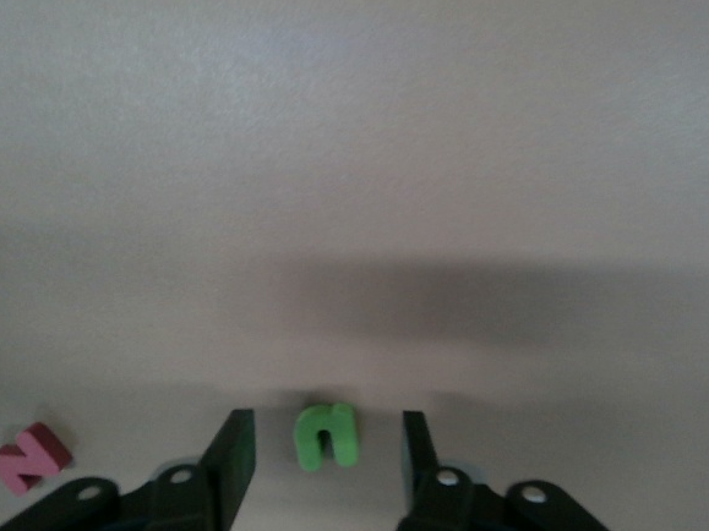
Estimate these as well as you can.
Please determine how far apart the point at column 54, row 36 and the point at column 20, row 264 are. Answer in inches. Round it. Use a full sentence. The estimated distance from the point at column 20, row 264 to the point at column 54, row 36 is 3 inches.
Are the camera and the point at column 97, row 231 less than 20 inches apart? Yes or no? yes
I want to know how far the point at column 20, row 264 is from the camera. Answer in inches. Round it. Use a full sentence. The image puts the point at column 20, row 264 at a depth of 7 inches.
